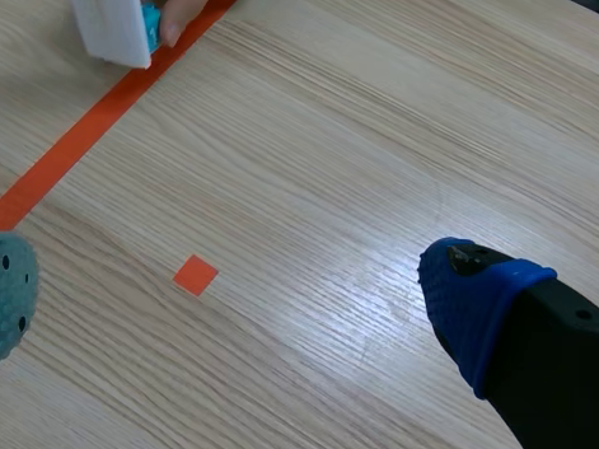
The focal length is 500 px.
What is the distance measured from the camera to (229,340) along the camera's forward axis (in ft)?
0.925

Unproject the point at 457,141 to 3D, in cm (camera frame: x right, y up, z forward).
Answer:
(11.6, 6.1, 37.6)

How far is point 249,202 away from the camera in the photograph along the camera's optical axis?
323 mm

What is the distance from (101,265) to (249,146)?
12.6cm

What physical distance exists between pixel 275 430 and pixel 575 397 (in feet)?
0.711

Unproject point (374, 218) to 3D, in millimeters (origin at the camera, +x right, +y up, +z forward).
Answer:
(49, 4, 335)

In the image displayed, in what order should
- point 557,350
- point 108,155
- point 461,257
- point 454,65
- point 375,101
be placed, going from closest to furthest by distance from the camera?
point 557,350 → point 461,257 → point 108,155 → point 375,101 → point 454,65

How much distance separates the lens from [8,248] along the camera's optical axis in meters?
0.103

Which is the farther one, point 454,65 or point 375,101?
point 454,65

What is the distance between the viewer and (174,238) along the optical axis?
30.3 cm

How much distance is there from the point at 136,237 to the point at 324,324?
4.95 inches

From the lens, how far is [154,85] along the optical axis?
0.351 m

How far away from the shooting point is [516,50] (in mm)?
433

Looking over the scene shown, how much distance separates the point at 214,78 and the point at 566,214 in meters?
0.272

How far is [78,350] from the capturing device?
0.264m

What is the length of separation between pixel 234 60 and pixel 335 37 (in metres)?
0.086

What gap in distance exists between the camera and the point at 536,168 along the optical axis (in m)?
0.378

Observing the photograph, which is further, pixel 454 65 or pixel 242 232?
pixel 454 65

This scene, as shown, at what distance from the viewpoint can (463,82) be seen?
1.330 feet

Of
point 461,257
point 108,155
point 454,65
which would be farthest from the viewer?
point 454,65

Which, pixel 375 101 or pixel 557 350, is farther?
pixel 375 101

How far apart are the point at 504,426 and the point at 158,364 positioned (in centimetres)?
20.1

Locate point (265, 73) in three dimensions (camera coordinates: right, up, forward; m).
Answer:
(-0.026, 0.113, 0.374)
